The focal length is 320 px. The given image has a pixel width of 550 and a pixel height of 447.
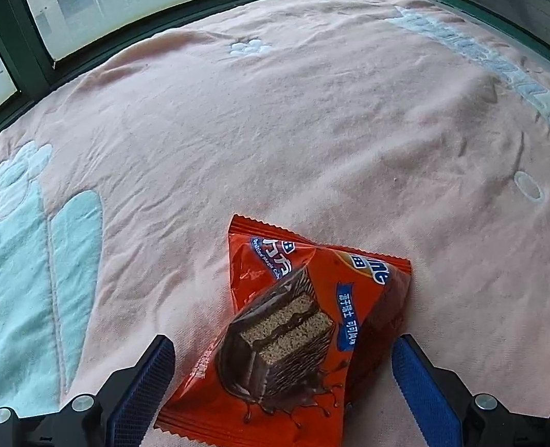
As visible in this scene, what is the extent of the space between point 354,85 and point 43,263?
253mm

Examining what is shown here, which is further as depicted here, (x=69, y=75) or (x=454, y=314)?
(x=69, y=75)

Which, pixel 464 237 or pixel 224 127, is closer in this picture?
pixel 464 237

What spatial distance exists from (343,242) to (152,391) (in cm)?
10.6

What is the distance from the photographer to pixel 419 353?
9.3 cm

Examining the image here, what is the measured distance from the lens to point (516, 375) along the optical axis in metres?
0.103

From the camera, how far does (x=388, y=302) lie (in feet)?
0.367

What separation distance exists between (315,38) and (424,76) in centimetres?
11.6

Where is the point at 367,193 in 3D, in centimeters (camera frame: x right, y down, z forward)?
(5.0, -1.7, 16.5)

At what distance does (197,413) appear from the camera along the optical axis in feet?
0.287

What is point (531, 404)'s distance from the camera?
0.093 meters

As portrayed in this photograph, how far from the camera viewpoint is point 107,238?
0.163 meters

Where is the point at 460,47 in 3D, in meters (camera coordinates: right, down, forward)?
(0.215, -0.215, 0.286)

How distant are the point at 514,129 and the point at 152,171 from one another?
0.907 feet

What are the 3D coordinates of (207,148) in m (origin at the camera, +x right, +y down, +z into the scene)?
(-0.043, -0.048, 0.195)

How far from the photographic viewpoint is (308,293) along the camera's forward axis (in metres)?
0.102

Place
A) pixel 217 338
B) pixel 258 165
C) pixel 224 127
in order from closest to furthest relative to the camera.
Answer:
pixel 217 338
pixel 258 165
pixel 224 127

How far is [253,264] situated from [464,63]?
0.309 metres

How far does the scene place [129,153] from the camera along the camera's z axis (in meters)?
0.202

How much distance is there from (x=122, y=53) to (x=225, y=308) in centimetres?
30.9

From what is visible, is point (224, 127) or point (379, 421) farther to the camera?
point (224, 127)

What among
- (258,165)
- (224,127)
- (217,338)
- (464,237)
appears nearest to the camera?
(217,338)

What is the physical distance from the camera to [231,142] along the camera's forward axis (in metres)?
0.196
